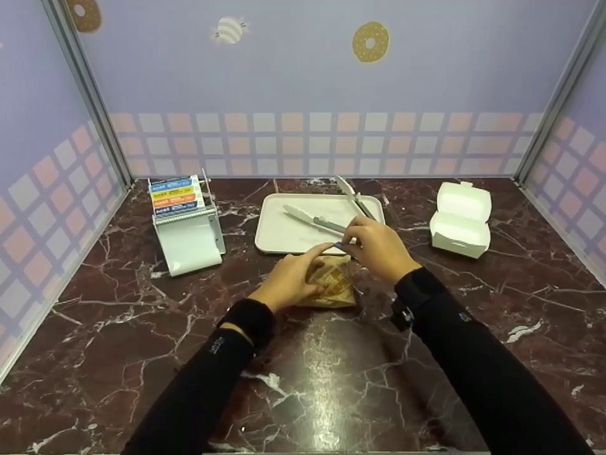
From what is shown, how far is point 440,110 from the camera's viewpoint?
0.912 metres

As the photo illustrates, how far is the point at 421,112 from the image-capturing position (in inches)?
35.99

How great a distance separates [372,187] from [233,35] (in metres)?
0.521

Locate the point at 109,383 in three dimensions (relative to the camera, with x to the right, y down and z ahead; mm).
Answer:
(-310, 250, 526)

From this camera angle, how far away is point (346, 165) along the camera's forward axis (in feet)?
3.340

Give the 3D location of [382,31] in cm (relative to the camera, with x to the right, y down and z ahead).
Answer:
(19.0, -46.6, 79.8)

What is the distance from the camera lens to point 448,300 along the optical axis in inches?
18.07

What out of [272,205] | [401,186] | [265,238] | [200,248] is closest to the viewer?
[200,248]

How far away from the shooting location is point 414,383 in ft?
1.744

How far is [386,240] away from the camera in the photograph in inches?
21.65

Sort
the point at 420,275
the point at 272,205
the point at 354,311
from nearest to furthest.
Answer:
the point at 420,275 → the point at 354,311 → the point at 272,205

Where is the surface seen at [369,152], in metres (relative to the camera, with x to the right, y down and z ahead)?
(0.198, -0.222, 0.990)

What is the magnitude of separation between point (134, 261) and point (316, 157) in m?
0.571

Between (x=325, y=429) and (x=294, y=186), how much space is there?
63.3 cm

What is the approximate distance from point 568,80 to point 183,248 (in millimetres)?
1012

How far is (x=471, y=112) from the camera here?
36.14 inches

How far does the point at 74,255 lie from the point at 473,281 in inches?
35.97

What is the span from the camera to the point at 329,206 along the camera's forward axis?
33.96 inches

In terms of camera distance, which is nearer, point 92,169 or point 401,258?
point 401,258

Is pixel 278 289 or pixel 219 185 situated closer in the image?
pixel 278 289

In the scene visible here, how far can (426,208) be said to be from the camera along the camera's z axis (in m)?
0.883

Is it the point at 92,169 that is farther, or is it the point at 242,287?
the point at 92,169

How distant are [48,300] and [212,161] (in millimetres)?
536
